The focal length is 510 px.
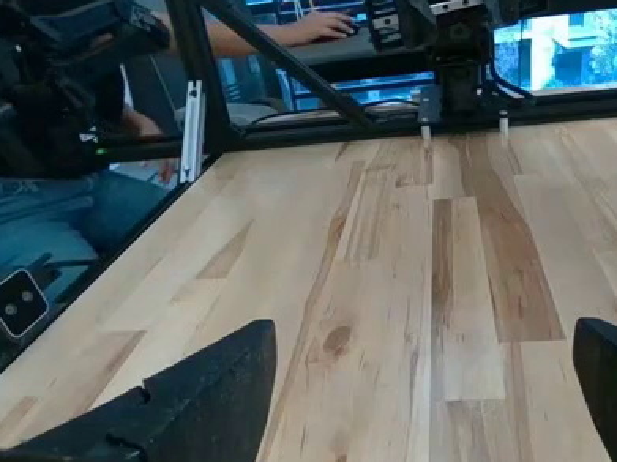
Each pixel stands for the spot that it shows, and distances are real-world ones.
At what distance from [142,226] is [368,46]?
2.281ft

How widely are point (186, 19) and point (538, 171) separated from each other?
0.50 metres

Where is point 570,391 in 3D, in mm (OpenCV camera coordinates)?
(151, 93, 273)

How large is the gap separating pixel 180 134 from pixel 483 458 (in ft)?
2.34

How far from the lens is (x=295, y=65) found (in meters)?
0.72

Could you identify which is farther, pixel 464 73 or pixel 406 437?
pixel 464 73

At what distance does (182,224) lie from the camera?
0.60 metres

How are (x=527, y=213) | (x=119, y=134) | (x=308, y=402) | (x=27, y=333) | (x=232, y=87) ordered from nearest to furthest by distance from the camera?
(x=308, y=402) < (x=27, y=333) < (x=527, y=213) < (x=232, y=87) < (x=119, y=134)

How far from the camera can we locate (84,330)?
44.1cm

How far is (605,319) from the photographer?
31.9cm

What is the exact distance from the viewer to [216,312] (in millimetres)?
422

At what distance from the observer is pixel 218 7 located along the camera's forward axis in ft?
2.32

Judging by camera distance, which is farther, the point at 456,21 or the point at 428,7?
the point at 456,21

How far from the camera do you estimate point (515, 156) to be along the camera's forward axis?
0.59 m

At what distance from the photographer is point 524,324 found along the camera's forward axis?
33.2 cm

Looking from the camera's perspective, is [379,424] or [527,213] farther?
[527,213]

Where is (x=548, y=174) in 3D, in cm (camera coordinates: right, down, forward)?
(26.4, -6.3, 53.5)

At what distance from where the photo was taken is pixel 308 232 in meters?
0.52

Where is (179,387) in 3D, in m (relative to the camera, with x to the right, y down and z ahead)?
(-0.018, 0.023, 0.077)

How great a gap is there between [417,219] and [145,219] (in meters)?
0.32

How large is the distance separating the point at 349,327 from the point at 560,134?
438 mm

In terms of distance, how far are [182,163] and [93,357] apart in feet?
1.27

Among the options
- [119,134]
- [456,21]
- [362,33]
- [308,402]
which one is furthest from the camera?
[362,33]
